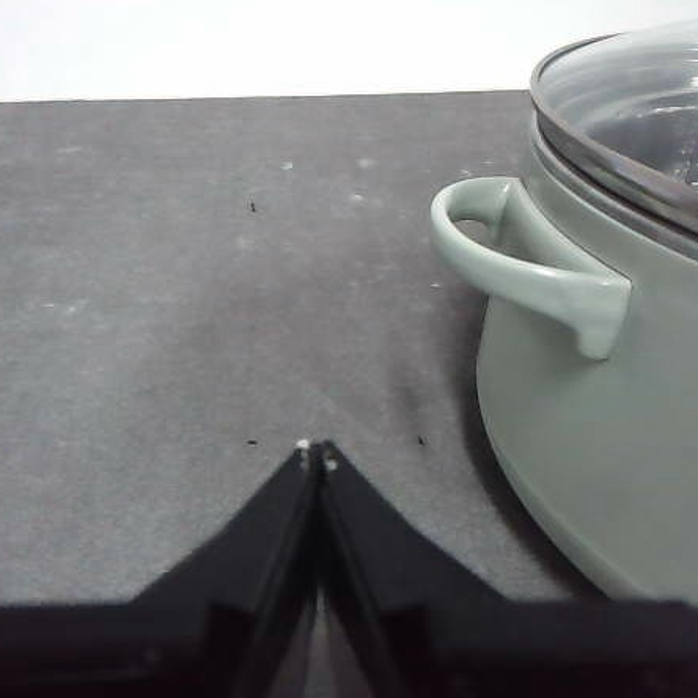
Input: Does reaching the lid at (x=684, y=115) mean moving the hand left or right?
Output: right
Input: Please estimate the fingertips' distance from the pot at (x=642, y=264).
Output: approximately 0.100 meters
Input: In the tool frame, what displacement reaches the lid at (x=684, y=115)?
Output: 0.153 meters to the right, 0.048 meters up and 0.194 meters forward
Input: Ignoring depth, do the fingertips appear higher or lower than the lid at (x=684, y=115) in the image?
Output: lower
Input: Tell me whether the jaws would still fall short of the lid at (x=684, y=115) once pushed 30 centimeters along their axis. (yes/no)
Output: no
